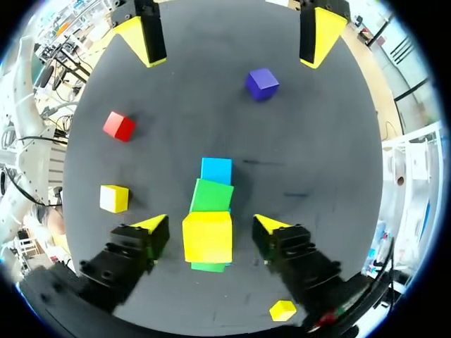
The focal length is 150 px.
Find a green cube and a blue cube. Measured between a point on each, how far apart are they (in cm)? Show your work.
Green cube: at (212, 196), depth ≈ 11.4 cm
Blue cube: at (215, 169), depth ≈ 14.4 cm
Gap across the image ≈ 2.0 cm
Depth gap = 14.4 − 11.4 = 3.0 cm
Total distance = √(gap across the image² + depth gap²) = √(2.0² + 3.0²) = 3.6 cm
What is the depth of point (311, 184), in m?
0.17
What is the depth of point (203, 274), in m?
0.16
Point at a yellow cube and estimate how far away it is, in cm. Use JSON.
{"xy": [207, 230], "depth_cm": 8.2}
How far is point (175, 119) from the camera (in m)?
0.18
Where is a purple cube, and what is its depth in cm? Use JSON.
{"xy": [262, 84], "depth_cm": 15.3}
